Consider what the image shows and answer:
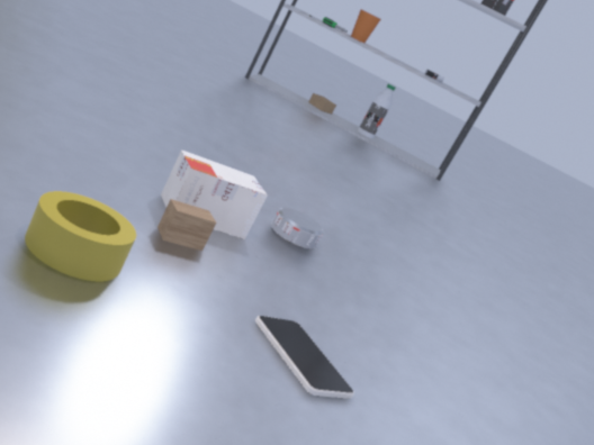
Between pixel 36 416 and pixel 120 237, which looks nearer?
pixel 36 416

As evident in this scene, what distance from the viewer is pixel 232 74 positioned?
2548mm

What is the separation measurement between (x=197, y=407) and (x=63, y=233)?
0.240 metres

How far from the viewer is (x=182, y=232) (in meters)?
1.020

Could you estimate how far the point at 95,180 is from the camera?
1091mm

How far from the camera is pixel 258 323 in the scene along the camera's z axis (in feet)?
3.013

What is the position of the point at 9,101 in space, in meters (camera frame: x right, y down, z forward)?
(-0.472, -0.200, 1.222)

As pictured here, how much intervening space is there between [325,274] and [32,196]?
47.6 centimetres

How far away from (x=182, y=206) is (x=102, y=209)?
16.4 cm

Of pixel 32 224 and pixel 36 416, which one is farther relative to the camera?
pixel 32 224

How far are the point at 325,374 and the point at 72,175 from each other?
46.8cm

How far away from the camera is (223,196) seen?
44.20 inches

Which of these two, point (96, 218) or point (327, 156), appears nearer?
point (96, 218)

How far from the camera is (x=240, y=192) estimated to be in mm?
1129

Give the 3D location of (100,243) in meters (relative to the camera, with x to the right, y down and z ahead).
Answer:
(-0.209, 0.022, 0.799)

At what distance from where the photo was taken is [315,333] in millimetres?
983

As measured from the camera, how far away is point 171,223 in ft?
3.304
